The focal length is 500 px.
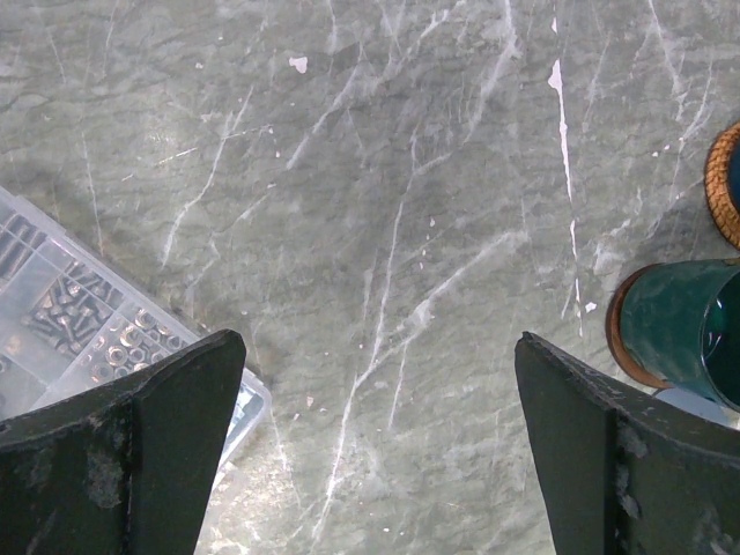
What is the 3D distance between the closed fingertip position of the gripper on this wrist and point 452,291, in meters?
0.198

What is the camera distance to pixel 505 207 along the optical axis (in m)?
0.342

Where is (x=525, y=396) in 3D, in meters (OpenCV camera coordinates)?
(0.044, 0.033, 0.138)

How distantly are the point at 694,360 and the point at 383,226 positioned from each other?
0.657 ft

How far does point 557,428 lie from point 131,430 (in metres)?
0.087

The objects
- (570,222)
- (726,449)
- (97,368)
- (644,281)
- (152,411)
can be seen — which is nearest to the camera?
(726,449)

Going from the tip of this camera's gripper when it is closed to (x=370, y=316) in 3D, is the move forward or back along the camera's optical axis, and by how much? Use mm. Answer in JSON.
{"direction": "forward", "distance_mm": 185}

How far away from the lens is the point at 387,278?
1.101 feet

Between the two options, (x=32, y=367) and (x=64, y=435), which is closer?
(x=64, y=435)

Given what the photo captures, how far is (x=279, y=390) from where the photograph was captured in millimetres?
330

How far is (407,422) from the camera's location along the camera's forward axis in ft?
1.104

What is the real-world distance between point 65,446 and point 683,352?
295 millimetres

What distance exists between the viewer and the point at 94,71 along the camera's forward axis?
321 mm

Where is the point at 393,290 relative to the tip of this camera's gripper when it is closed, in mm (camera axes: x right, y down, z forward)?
(14, -9, 187)

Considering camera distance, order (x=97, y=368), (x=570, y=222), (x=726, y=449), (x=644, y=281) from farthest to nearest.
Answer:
(x=570, y=222)
(x=644, y=281)
(x=97, y=368)
(x=726, y=449)

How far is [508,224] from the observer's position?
342 millimetres

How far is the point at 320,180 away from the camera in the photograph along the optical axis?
33.2 centimetres

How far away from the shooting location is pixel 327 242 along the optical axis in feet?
1.091

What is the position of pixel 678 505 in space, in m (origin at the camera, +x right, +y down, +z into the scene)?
(0.041, 0.031, 0.064)

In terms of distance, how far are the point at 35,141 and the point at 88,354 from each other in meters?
0.137

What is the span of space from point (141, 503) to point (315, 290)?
243mm

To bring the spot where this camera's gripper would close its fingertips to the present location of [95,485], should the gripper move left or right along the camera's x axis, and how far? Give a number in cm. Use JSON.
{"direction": "left", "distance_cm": 4.4}

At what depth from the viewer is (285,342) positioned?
0.330 m

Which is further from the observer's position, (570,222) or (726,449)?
(570,222)

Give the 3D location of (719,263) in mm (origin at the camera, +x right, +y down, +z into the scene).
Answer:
(199, -8, 270)

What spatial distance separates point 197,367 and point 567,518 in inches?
3.47

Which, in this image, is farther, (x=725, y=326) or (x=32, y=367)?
(x=725, y=326)
